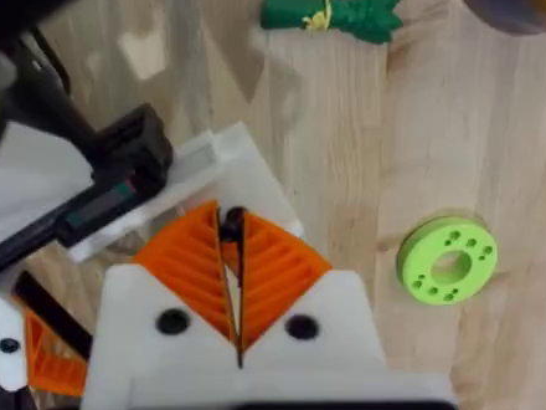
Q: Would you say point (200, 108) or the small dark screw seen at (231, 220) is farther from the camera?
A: Point (200, 108).
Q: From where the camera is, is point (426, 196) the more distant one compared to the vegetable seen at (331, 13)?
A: Yes.
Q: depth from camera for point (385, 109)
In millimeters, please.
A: About 377 millimeters.
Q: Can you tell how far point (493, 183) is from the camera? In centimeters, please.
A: About 42.3 centimeters.
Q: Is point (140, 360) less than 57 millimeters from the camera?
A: No.
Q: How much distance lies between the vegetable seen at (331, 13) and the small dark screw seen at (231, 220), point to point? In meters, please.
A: About 0.191 meters.
